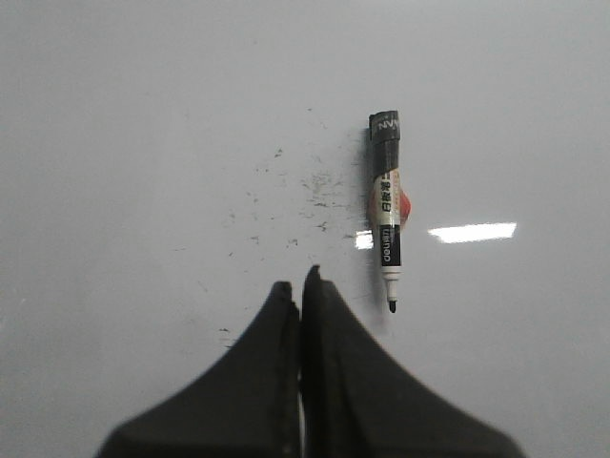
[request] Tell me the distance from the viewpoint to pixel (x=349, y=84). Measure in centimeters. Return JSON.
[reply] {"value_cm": 35.7}
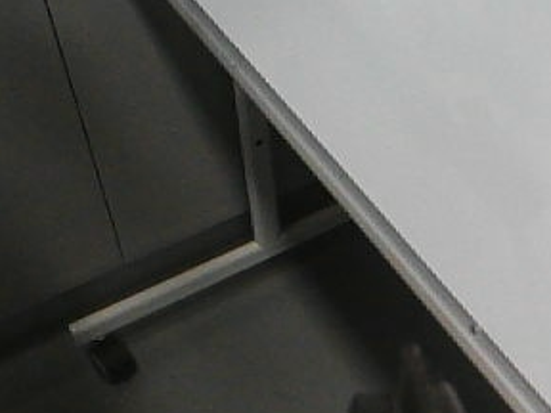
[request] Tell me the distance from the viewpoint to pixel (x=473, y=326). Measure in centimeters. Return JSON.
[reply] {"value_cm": 51.1}
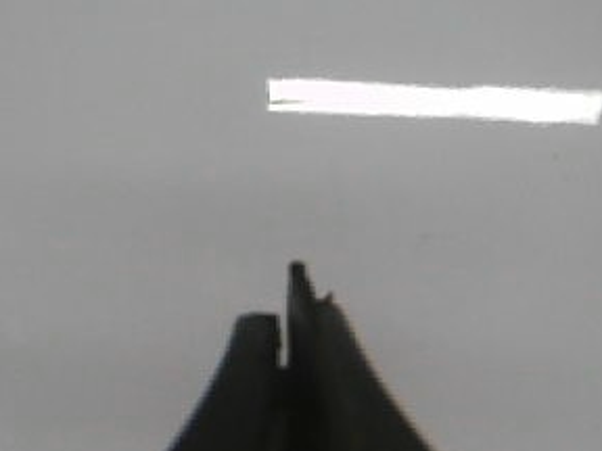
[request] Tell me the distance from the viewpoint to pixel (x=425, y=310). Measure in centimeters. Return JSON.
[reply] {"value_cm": 38.4}
